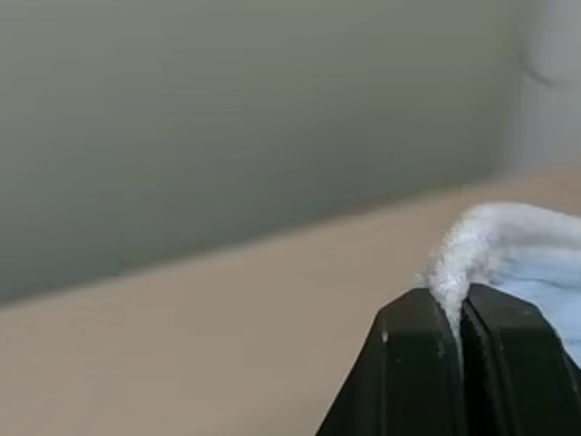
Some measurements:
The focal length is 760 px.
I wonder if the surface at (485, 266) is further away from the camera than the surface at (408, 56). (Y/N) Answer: N.
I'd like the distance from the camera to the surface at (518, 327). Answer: 7.6 cm.
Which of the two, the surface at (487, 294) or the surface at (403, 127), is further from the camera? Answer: The surface at (403, 127).
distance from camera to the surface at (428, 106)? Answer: 88.9 cm.
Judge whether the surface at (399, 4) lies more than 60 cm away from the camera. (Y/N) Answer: Y.
